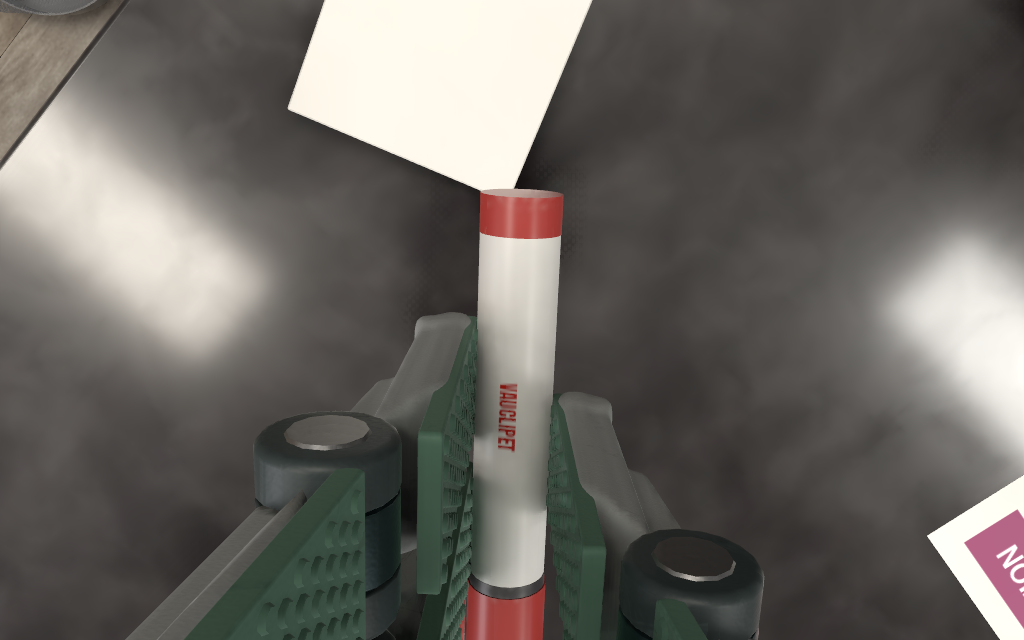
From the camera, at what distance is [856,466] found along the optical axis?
1.031 feet

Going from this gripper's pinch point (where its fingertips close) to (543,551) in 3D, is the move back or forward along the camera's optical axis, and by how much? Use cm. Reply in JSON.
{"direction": "forward", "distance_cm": 2.1}

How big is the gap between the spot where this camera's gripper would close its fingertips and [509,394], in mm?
19

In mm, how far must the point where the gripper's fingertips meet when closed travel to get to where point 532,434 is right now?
14

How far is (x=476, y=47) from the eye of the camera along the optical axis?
26.7 cm

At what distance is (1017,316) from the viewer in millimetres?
300

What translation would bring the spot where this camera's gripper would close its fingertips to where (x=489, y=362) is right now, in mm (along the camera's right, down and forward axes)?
(-4, -25, 6)

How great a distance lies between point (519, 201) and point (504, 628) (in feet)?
0.312

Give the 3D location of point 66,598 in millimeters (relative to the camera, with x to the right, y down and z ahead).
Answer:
(-170, 107, 328)

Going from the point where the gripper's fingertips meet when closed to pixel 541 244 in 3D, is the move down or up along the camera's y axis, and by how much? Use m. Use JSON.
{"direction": "up", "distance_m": 0.049}

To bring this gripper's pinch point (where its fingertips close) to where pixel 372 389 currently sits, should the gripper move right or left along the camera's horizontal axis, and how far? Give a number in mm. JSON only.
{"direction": "left", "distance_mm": 25}

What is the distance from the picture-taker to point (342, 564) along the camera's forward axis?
102mm

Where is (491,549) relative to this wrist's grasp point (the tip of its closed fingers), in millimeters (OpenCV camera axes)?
(-4, 16, 15)

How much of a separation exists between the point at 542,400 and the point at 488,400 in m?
0.011

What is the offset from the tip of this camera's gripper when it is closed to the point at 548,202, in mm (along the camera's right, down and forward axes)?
(7, -57, -2)

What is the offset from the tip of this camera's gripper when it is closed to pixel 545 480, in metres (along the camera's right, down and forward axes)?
(0.008, 0.001, 0.016)

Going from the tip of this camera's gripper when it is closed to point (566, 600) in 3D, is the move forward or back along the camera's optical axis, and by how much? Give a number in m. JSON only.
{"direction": "back", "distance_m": 0.034}

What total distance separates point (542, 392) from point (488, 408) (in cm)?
1.2

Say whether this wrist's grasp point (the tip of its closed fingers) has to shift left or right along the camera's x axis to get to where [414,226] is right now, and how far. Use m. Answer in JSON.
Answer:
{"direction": "left", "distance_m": 0.033}

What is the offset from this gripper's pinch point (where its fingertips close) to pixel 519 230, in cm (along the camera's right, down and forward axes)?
(0.2, -5.2, -0.3)
